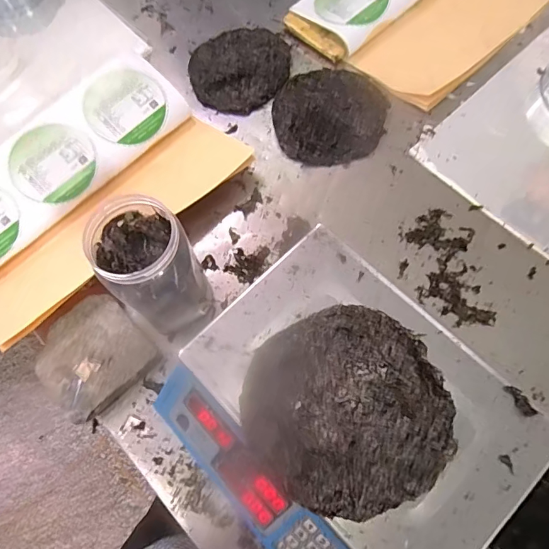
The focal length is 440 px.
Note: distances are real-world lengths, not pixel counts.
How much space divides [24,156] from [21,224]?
0.379 ft

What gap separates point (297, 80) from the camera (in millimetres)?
859

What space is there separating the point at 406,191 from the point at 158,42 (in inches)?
23.90

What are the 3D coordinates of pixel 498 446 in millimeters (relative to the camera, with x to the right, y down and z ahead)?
(219, 168, 440)

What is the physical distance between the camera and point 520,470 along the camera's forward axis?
0.431m

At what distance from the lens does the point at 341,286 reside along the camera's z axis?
507 millimetres

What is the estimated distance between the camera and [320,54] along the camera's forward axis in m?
0.896

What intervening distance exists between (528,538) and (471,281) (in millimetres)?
350

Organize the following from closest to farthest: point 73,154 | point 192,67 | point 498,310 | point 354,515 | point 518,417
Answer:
1. point 354,515
2. point 518,417
3. point 498,310
4. point 73,154
5. point 192,67

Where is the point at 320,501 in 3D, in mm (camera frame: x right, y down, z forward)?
(42, 209, 410)

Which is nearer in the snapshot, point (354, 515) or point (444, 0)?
point (354, 515)

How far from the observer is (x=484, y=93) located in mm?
844

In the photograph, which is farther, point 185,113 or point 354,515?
point 185,113

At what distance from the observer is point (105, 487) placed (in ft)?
4.030

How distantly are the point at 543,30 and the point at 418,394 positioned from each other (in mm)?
849

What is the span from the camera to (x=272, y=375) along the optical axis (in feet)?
1.517

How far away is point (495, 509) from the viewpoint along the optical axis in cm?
42.0

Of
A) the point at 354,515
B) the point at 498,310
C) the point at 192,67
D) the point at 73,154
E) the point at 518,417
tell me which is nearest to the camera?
the point at 354,515

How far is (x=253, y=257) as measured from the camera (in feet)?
2.407

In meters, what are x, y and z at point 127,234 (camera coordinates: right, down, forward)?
(-0.191, -0.052, 0.570)

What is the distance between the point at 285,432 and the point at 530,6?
1.009 m

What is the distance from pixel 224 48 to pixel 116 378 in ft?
2.204

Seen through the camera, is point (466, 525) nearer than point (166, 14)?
Yes
